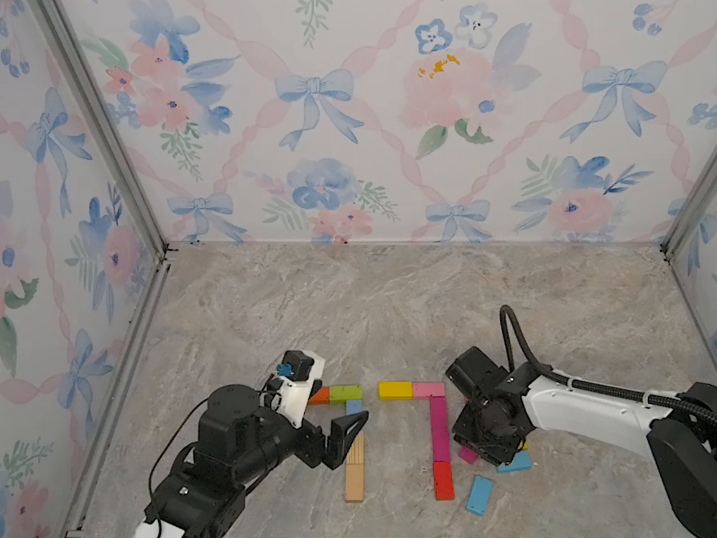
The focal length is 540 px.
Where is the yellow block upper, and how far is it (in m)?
(388, 391), 0.989 m
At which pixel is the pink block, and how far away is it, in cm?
(422, 391), 99.1 cm
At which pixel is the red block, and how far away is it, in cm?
(445, 487), 88.6 cm
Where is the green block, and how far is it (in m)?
(338, 394), 0.983 m
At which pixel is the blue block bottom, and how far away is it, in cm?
(478, 501), 86.6 cm
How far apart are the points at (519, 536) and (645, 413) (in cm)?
40.8
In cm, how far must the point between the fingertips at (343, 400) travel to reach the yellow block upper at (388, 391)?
23.3
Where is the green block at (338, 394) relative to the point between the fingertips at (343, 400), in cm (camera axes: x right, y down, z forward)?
-2.6, 2.9, 21.7
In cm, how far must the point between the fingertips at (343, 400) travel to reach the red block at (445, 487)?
25.8
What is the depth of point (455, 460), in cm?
91.5
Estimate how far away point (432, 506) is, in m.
0.87
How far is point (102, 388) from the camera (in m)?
1.05
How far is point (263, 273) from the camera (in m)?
1.19
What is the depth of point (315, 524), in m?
0.85
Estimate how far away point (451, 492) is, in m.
0.88
